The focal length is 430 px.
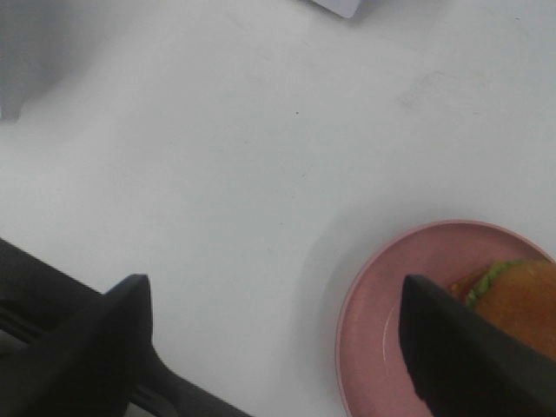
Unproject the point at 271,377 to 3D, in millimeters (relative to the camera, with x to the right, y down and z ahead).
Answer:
(-5, 144, 338)

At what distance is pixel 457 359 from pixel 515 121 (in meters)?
0.390

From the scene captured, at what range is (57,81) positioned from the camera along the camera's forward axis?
0.385 meters

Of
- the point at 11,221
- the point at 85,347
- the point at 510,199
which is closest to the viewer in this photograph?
the point at 85,347

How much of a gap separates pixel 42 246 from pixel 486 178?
1.264 ft

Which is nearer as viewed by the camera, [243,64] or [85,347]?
[85,347]

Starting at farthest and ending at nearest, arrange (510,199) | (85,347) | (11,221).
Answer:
(510,199), (11,221), (85,347)

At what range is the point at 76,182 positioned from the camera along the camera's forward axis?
364 mm

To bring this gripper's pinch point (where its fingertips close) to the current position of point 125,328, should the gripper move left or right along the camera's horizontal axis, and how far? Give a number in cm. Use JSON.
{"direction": "left", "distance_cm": 3.5}

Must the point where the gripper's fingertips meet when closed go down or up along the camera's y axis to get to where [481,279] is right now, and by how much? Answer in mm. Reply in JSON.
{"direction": "down", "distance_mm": 31}

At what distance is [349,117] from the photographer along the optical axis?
0.402 meters

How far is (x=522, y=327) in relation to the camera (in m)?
0.266

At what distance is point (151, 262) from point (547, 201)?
355 millimetres

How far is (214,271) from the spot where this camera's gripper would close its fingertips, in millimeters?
243

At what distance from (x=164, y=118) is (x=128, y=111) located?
0.032 m

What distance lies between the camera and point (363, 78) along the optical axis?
41.4 centimetres

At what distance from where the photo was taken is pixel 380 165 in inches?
15.44

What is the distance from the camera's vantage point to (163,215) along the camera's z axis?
1.194ft

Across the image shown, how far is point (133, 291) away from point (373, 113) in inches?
13.43

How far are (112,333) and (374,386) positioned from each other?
11.52 inches

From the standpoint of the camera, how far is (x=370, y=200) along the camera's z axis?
0.383 m

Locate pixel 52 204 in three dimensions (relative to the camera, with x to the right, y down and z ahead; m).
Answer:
(-0.185, 0.010, 0.358)

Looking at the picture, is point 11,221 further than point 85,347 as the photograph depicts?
Yes

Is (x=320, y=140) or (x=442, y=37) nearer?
(x=320, y=140)

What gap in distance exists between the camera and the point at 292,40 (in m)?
0.418

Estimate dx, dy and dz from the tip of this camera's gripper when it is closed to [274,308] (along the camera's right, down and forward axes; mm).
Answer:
(-3, 63, 231)

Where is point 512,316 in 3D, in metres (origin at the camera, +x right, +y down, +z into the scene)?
(0.146, 0.078, 0.273)
